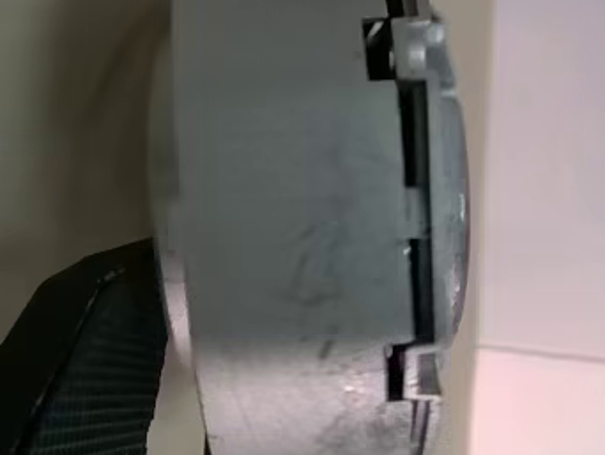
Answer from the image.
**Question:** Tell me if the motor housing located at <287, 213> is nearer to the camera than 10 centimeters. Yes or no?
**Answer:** yes

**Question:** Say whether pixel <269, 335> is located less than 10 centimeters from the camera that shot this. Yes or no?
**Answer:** yes

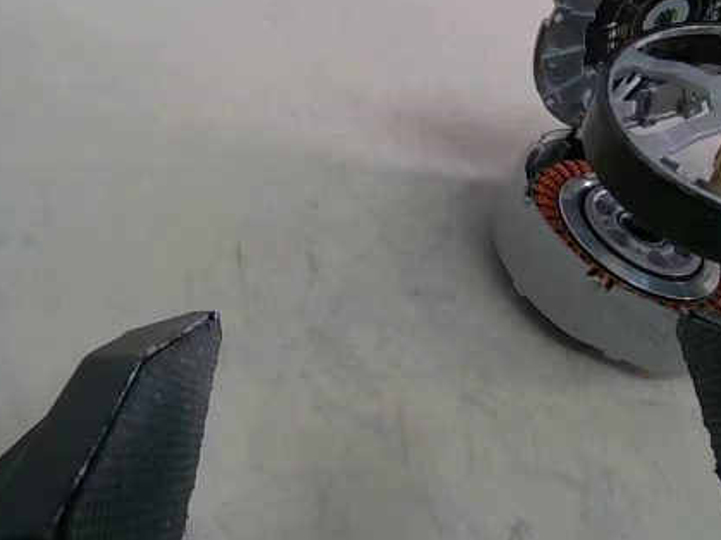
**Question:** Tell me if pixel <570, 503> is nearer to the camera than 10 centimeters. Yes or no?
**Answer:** no

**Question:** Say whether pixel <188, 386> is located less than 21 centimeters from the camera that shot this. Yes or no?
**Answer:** yes

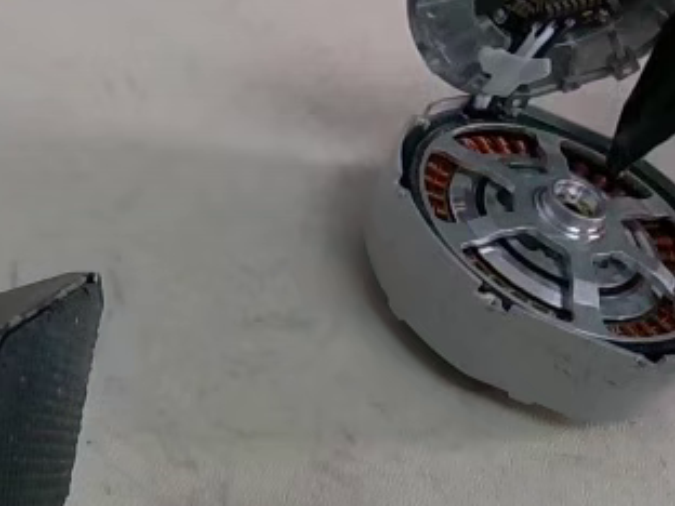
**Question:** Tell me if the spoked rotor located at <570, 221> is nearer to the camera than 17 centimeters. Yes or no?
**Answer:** no

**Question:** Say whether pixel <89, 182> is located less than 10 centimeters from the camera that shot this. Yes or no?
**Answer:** no

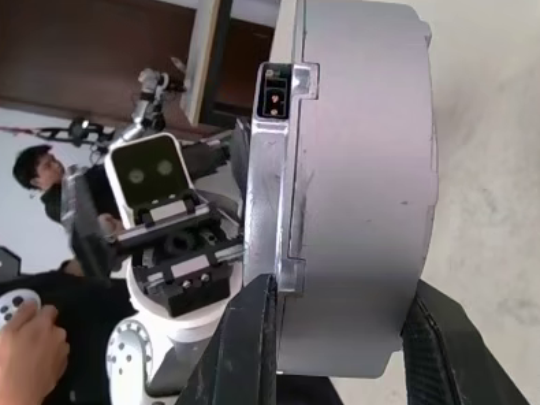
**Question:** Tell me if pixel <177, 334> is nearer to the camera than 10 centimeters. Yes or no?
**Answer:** no

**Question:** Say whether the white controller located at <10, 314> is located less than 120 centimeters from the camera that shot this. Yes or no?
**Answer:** yes

